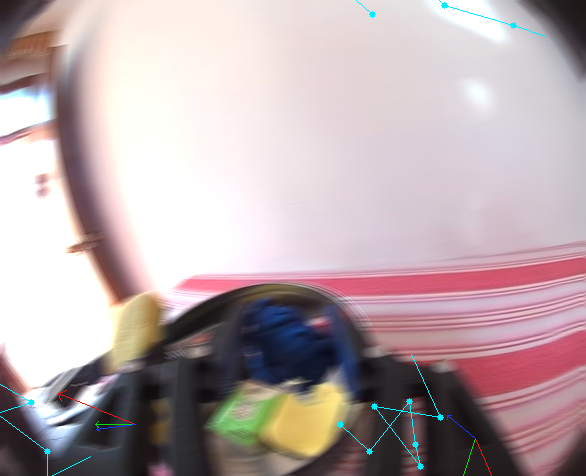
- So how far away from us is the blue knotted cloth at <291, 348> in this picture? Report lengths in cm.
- approximately 9.4 cm
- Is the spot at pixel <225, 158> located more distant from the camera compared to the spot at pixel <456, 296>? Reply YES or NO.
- YES
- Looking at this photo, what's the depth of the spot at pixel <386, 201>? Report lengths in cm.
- approximately 34.7 cm
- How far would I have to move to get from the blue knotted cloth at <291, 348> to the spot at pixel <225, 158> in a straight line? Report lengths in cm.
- approximately 40.2 cm
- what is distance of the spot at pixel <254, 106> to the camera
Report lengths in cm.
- approximately 35.2 cm
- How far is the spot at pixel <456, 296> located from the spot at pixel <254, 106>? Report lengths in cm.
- approximately 42.9 cm
